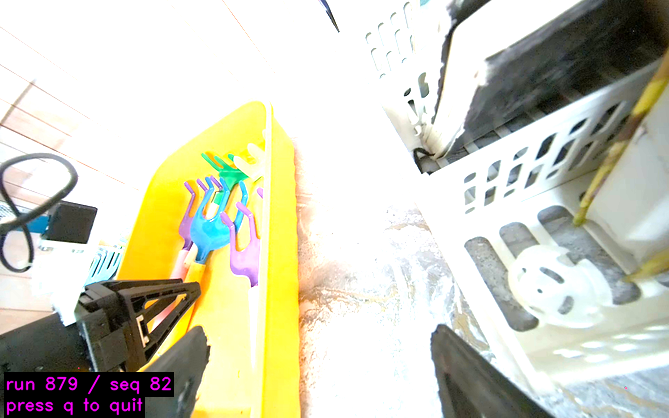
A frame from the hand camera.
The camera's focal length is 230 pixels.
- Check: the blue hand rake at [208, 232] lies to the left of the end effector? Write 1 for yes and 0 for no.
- 1
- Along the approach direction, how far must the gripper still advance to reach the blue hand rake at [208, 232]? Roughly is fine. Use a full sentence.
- The approach-axis offset between the TCP and the blue hand rake at [208, 232] is 21 centimeters.
